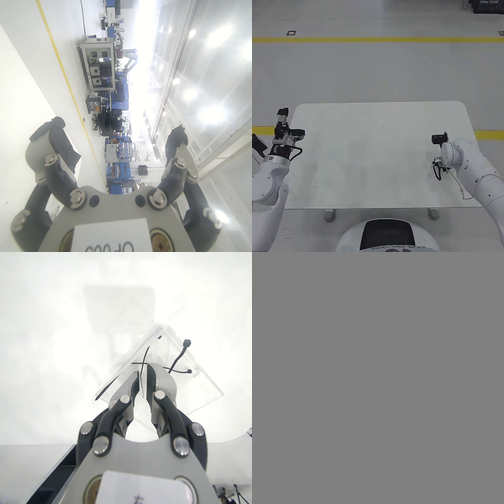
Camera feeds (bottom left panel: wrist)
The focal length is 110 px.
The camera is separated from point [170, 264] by 0.078m.
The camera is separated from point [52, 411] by 0.207m.
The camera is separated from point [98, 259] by 0.085m.
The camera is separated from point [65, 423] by 0.223m.
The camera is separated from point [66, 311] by 0.113m.
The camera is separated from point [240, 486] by 2.231m.
